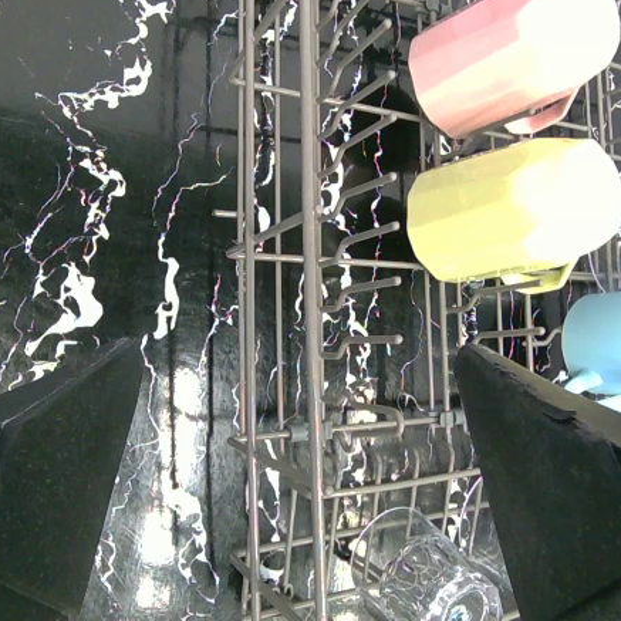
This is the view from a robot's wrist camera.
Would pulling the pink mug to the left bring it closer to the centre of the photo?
Yes.

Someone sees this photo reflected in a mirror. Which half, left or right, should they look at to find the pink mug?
Left.

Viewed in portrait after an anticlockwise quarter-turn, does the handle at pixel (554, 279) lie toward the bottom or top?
Top.

